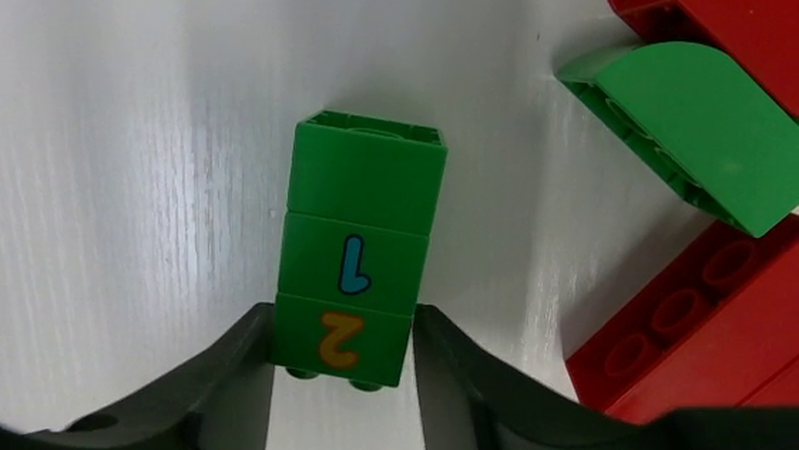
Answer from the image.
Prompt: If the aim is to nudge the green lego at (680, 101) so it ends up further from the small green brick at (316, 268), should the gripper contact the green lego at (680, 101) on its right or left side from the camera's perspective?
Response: Left

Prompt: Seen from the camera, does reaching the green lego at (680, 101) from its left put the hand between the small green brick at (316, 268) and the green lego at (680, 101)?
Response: Yes

